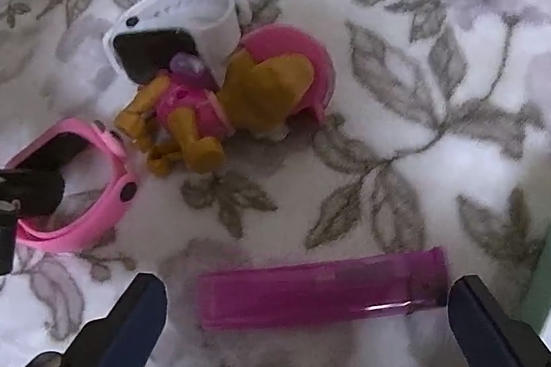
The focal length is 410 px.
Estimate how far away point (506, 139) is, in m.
0.147
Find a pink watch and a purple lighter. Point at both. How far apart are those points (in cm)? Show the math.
Pink watch: pixel (67, 138), depth ≈ 14.3 cm
Purple lighter: pixel (398, 283), depth ≈ 12.0 cm
Gap across the image ≈ 13.0 cm
Depth gap = 14.3 - 12.0 = 2.3 cm
Total distance = sqrt(gap across the image^2 + depth gap^2) = sqrt(13.0^2 + 2.3^2) = 13.2 cm
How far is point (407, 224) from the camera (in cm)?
13.7
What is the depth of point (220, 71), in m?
0.165
